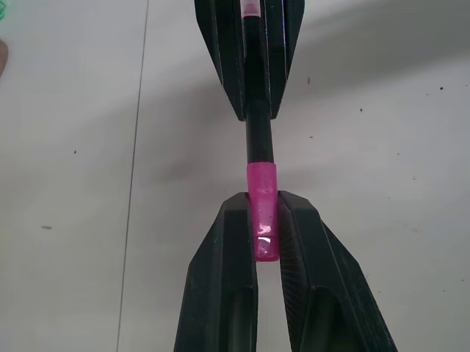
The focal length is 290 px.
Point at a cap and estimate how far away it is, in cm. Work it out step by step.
Location: (264, 208)
Endpoints: (261, 162), (265, 261)
Span in the image = √((265 − 261)² + (261 − 162)²) = 99 px
Physical span ≈ 3.3 cm
Distance = focal length × physical span / span in the image = 290 × 3.3 / 99 = 9.7 cm
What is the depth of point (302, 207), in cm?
8.2
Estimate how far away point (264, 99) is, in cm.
10.7
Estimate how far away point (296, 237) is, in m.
0.07
